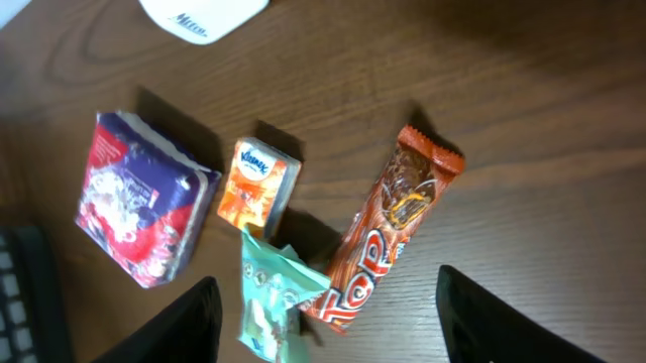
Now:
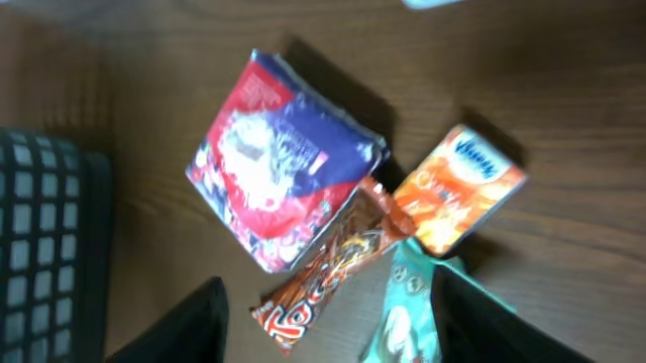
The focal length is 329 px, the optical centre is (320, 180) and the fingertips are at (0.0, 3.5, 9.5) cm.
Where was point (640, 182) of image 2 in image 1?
[375, 138]
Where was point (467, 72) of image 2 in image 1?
[254, 84]
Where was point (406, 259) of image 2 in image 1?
[250, 257]
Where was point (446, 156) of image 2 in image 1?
[237, 166]
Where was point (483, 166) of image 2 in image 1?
[260, 166]
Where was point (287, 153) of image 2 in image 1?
[131, 195]
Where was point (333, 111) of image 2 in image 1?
[163, 149]
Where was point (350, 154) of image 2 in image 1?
[174, 186]
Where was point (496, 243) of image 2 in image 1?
[307, 212]
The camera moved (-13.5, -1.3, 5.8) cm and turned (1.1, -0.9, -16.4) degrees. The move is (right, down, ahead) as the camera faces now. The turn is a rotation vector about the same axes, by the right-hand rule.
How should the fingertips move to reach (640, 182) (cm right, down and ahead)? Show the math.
Same point in image 1: (375, 138)
Lens distortion: small
Corrected for the turn = (375, 138) rotated by (-1.1, 0.9, 16.4) degrees = (389, 162)
Parallax in x = 389 - 640 = -251 px
Pixels from centre = 389 - 320 = 69 px
Depth = (focal length * move right - pixels from centre * move ahead) / parallax = (329 * (-13.5) - 69 * 5.8) / (-251) = (-4441.5 - 400.2) / (-251) = -4841.7 / (-251) = 19.3 cm
Right of the camera ≈ 19.0 cm
Down from the camera ≈ 0.1 cm
Offset = (right, down, depth) - fingertips = (19.0, 0.1, 19.3) - (0.0, 3.5, 9.5) = (19.0, -3.4, 9.8) cm
Would closing now pinch that exact spot? no
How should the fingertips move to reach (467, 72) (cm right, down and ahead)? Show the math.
Same point in image 1: (254, 84)
Lens distortion: small
Corrected for the turn = (254, 84) rotated by (-1.1, 0.9, 16.4) degrees = (288, 77)
Parallax in x = 288 - 467 = -179 px
Pixels from centre = 288 - 320 = -32 px
Depth = (focal length * move right - pixels from centre * move ahead) / parallax = (329 * (-13.5) - (-32) * 5.8) / (-179) = (-4441.5 - (-185.6)) / (-179) = -4255.9 / (-179) = 23.8 cm
Right of the camera ≈ 10.8 cm
Down from the camera ≈ -7.9 cm
Offset = (right, down, depth) - fingertips = (10.8, -7.9, 23.8) - (0.0, 3.5, 9.5) = (10.8, -11.4, 14.3) cm
Would closing now pinch that exact spot? no
